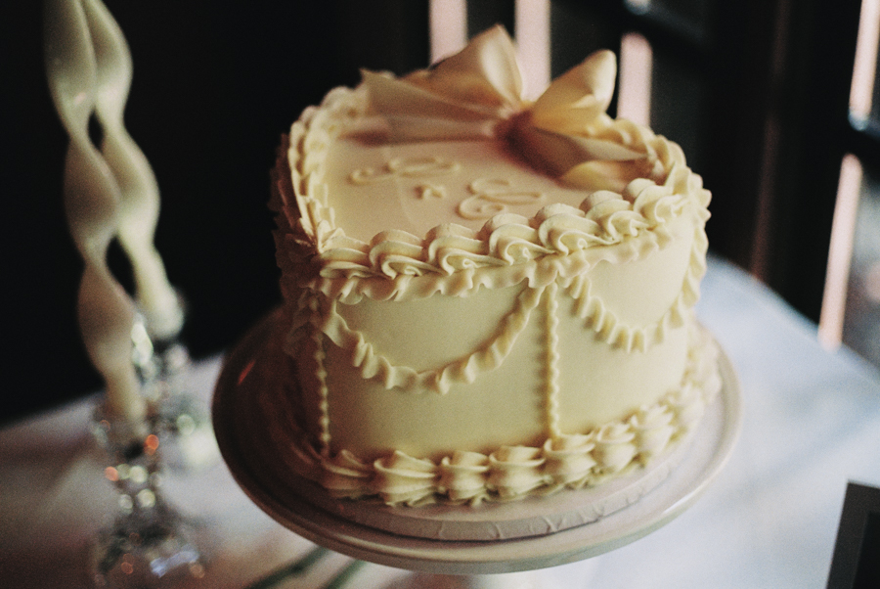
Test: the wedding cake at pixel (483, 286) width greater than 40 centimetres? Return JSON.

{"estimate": false}

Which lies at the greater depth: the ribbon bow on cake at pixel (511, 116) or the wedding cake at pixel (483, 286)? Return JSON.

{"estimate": "ribbon bow on cake"}

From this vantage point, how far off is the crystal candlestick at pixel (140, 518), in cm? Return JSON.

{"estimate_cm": 71.9}

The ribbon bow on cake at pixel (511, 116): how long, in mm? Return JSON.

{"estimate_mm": 193}

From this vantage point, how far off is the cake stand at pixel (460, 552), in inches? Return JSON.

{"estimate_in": 22.4}

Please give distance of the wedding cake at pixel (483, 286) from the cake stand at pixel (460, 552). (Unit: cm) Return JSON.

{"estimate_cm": 13.2}

